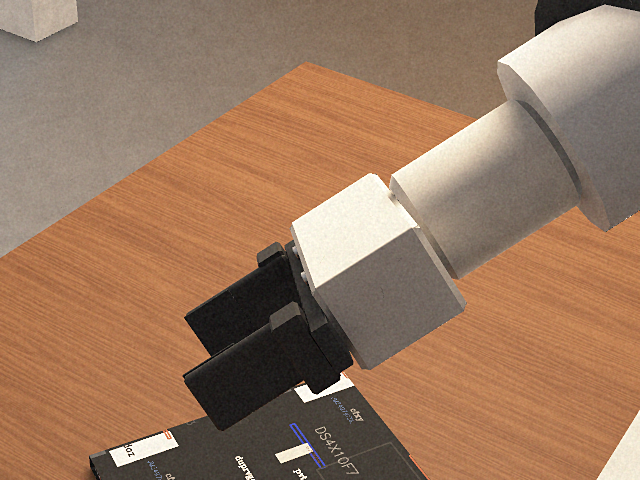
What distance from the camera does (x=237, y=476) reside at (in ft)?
2.648

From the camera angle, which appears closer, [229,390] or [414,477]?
[229,390]

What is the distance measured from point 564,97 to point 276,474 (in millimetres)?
496

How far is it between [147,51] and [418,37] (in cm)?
68.2

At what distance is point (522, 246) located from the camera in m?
1.057

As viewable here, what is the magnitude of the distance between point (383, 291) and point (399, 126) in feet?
2.876

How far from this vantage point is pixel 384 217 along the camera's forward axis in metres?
0.380

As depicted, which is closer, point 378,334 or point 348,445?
point 378,334

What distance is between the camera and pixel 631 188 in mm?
376

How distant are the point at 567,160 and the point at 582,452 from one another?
1.686 feet

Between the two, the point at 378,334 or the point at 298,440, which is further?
the point at 298,440

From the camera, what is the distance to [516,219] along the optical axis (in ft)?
1.262

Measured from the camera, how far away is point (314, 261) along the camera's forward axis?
381mm

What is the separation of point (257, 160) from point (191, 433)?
38.7 centimetres

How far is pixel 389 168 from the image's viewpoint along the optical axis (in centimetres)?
115.6

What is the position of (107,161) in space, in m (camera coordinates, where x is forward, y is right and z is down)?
(2.502, -0.445, -0.164)

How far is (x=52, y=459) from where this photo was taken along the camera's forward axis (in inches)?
32.72

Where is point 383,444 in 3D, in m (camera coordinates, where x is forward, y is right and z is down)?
(0.836, 0.044, 0.143)

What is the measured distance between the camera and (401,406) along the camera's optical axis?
34.85 inches

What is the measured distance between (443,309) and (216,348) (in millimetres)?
107

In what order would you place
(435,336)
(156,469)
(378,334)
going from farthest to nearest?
(435,336) → (156,469) → (378,334)

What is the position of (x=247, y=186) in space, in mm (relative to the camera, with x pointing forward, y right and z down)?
(1123, -68, -50)

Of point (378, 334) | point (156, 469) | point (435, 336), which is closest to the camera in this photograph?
point (378, 334)
